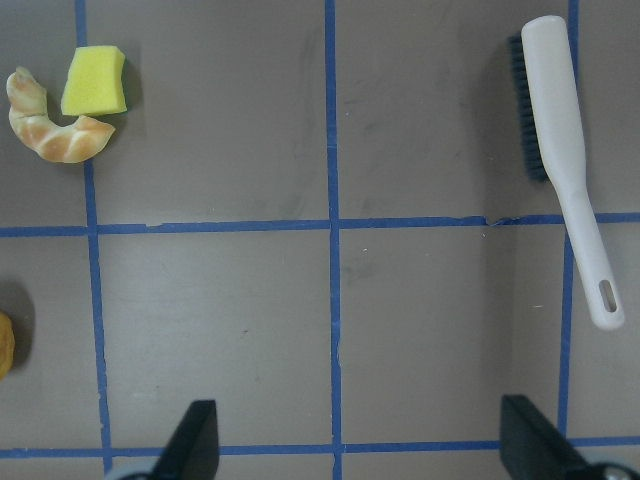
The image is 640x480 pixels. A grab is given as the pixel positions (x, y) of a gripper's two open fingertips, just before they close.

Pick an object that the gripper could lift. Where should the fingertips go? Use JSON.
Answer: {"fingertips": [[63, 73], [115, 151]]}

